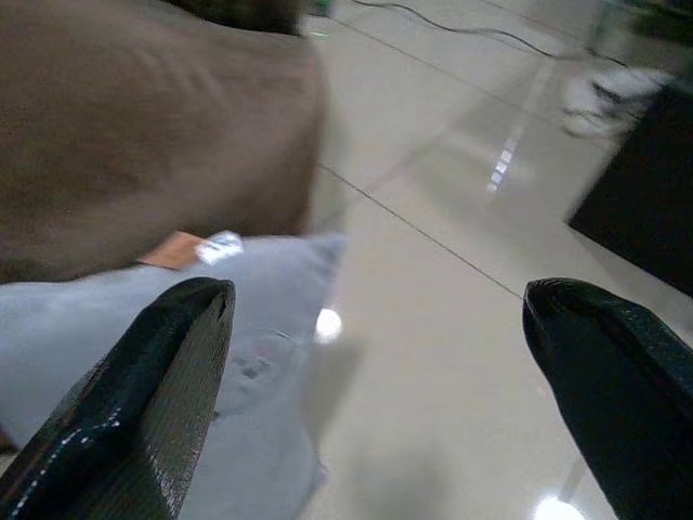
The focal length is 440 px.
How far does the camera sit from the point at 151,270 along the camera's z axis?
1.026ft

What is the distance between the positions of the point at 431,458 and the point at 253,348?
0.39 m

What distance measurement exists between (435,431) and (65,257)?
0.51 metres

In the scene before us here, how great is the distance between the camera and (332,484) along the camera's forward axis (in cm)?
57.4

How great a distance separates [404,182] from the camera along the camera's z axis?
929 millimetres

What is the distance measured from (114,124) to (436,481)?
1.857 ft

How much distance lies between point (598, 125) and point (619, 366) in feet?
4.03

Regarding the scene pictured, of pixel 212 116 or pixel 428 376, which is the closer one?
pixel 212 116

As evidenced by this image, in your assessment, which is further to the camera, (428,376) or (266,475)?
(428,376)

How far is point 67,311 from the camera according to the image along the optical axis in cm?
29.1

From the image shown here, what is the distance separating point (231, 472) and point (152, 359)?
38.1cm

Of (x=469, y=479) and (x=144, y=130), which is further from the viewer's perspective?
(x=469, y=479)

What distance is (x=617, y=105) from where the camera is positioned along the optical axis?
42.44 inches

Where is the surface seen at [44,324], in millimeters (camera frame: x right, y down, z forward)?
(-194, 45, 288)

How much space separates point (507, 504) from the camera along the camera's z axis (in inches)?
22.73

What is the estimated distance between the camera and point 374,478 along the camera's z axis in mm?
582

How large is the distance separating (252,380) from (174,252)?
113 mm

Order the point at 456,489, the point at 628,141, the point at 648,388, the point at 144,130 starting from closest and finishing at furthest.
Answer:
the point at 648,388 < the point at 144,130 < the point at 456,489 < the point at 628,141

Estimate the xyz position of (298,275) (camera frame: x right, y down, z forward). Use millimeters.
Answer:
(-34, 15, 341)

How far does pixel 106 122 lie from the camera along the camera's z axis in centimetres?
38.6

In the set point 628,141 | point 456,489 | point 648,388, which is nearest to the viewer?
point 648,388

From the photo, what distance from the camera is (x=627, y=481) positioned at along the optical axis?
0.07m

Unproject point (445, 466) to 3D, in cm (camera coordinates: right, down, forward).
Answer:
(14.0, 28.7, 59.9)
